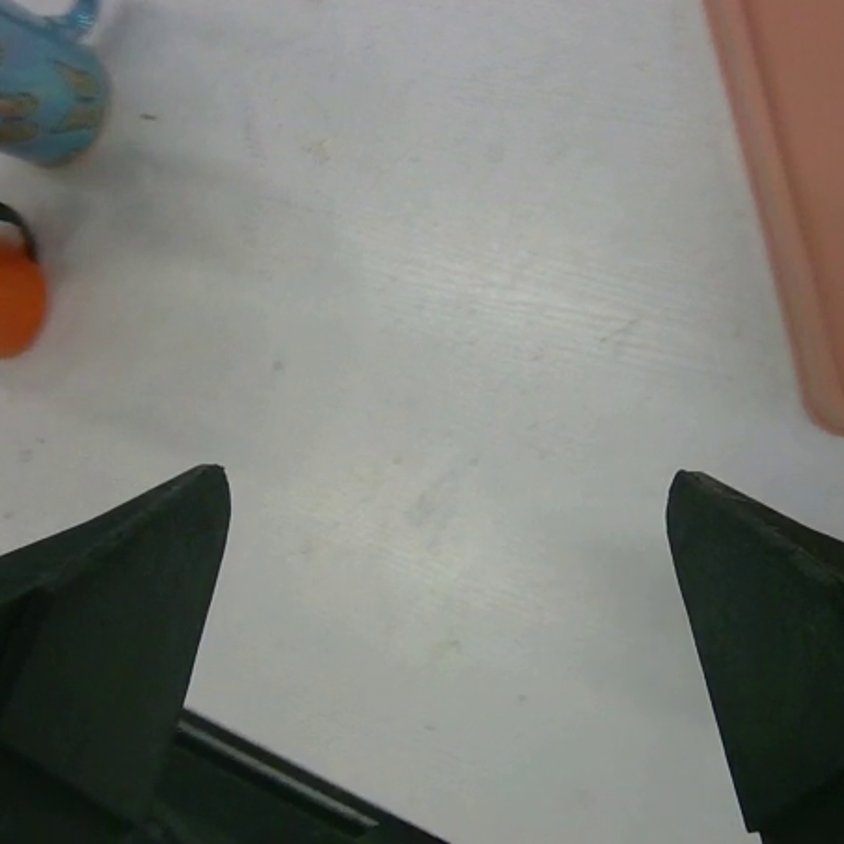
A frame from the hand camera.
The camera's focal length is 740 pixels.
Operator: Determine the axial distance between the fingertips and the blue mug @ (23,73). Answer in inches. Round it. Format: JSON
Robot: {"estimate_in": 13}
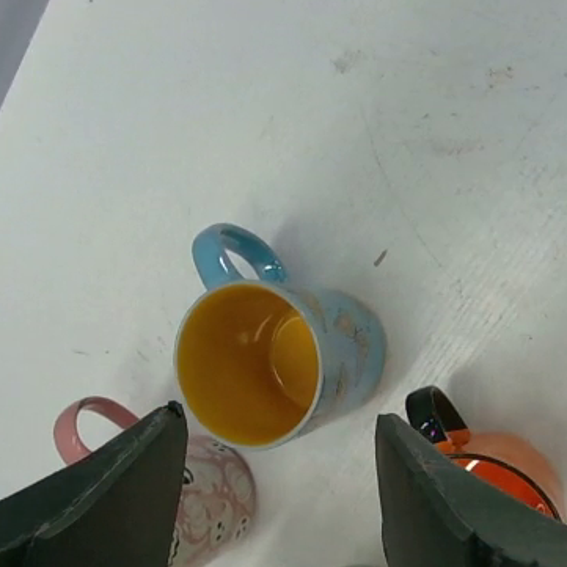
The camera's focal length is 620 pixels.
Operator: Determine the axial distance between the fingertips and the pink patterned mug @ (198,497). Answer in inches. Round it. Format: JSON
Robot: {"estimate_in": 3}
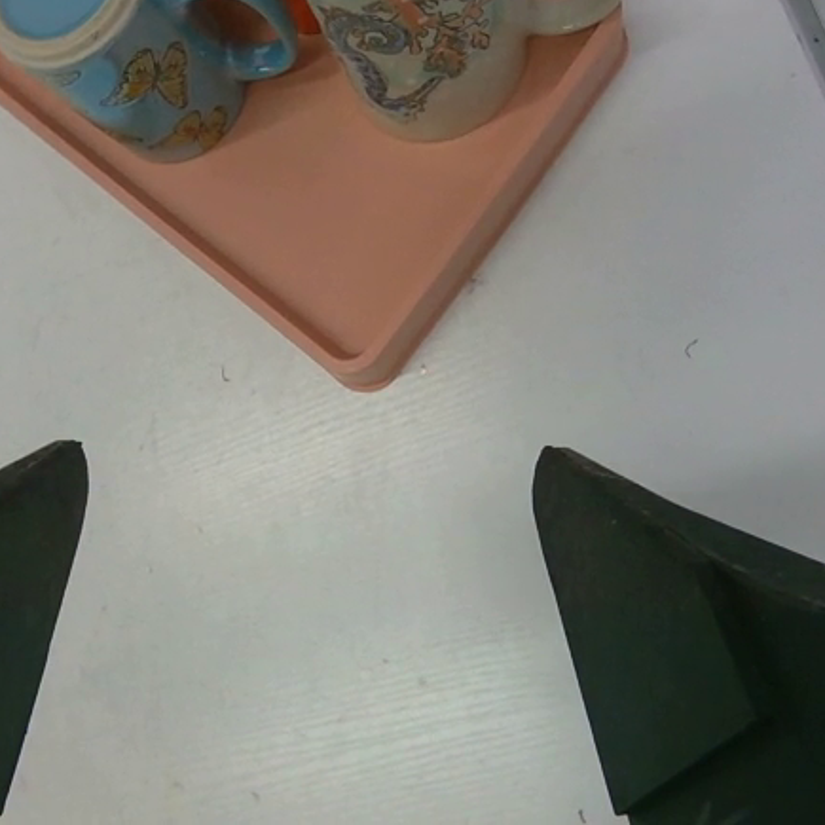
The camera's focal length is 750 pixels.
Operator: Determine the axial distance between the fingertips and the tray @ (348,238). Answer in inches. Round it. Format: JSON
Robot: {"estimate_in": 9}
